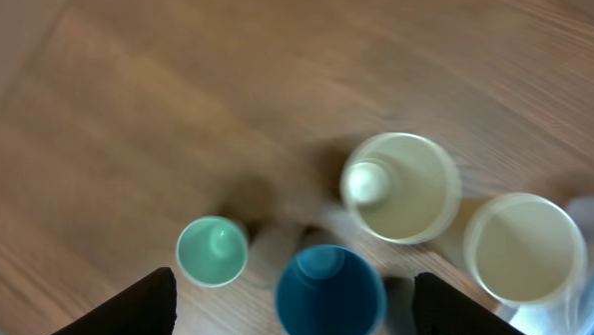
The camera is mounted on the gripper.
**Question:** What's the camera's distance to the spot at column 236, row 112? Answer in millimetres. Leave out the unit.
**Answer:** 446

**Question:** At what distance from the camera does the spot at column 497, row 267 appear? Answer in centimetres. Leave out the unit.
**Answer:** 31.7

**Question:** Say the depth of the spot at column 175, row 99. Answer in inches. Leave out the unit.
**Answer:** 17.7

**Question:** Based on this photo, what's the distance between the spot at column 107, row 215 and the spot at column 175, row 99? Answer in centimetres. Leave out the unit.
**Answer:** 18.5

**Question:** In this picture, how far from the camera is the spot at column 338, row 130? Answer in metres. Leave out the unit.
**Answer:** 0.439

